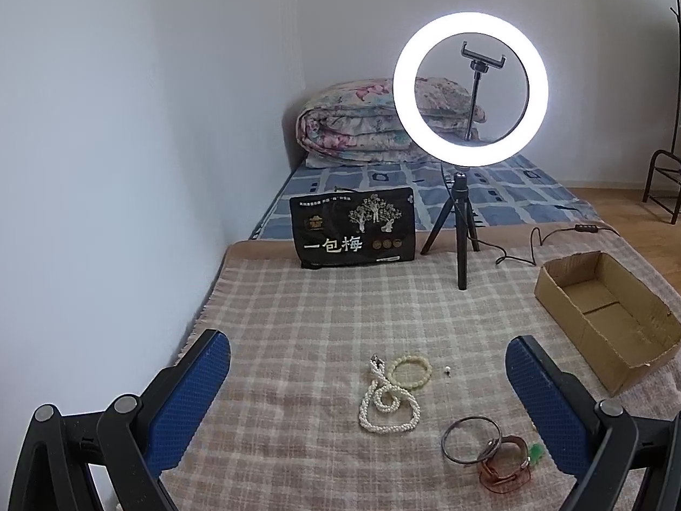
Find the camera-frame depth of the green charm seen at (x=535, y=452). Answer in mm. 292 mm
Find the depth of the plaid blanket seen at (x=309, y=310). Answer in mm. 553 mm
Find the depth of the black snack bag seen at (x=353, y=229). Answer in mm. 638 mm
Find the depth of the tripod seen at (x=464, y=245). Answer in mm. 587 mm
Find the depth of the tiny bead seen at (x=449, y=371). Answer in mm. 422 mm
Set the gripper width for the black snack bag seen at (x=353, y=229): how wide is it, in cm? 14.8 cm
